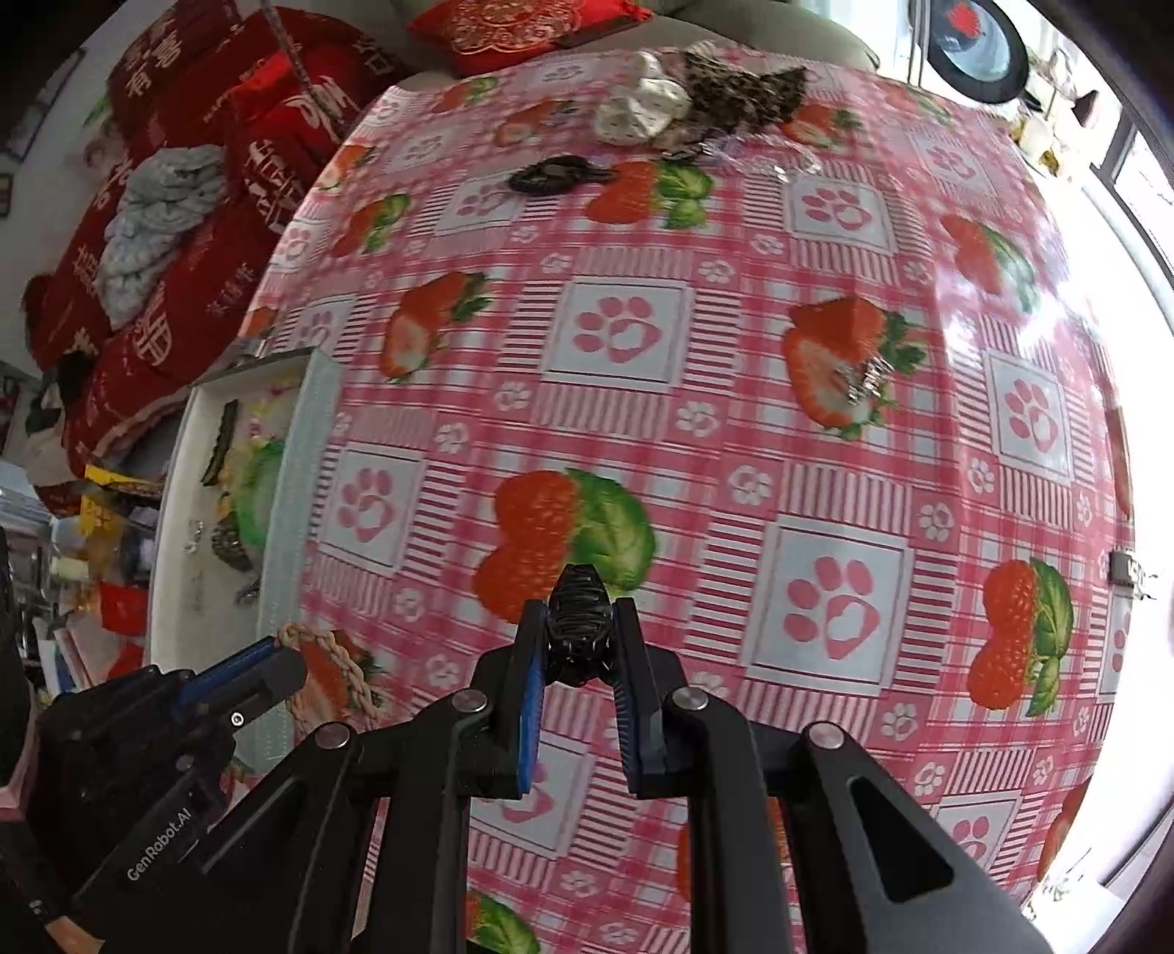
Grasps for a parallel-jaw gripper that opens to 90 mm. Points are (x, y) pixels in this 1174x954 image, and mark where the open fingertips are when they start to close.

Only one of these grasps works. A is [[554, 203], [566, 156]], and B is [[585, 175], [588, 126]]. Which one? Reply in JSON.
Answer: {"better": "A", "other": "finger_hits_object"}

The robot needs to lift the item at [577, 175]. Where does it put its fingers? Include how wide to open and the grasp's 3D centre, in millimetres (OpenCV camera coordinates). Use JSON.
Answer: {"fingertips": [[500, 188], [608, 170]], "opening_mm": 85, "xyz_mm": [-17, -241, 275]}

